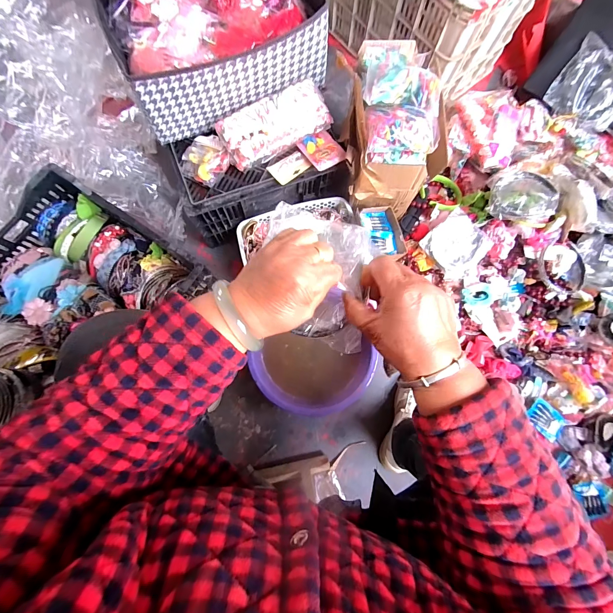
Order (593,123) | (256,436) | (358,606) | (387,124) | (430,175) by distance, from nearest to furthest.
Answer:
(358,606)
(387,124)
(430,175)
(256,436)
(593,123)

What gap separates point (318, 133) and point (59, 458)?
2.360 feet

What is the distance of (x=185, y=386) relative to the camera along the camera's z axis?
9.77 inches

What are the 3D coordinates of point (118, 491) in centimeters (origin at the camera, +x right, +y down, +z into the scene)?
(-15.5, 15.2, 25.0)

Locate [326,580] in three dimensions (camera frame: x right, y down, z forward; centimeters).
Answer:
(1.3, 17.9, 19.8)

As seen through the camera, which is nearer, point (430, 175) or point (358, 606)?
point (358, 606)

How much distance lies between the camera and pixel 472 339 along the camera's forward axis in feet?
2.511

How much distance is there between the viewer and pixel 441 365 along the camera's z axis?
25.1 cm

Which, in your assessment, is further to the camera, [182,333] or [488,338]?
[488,338]

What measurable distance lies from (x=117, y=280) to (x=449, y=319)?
25.76 inches

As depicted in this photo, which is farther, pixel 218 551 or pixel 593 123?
pixel 593 123

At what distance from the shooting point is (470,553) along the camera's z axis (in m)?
0.247

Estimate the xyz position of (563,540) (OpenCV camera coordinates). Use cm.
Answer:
(18.2, 16.6, 21.5)

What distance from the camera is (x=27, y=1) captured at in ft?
3.088

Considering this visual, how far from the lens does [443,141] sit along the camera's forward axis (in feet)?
2.011

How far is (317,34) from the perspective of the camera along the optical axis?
1.889ft

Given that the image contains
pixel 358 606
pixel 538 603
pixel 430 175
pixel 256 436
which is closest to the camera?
pixel 358 606

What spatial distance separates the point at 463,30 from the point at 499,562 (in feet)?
3.286

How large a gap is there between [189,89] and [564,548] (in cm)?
77.5

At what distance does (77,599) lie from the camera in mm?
142

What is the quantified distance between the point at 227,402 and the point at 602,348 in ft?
3.061

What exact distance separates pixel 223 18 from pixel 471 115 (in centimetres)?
68.4

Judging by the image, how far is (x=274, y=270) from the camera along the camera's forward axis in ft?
0.836
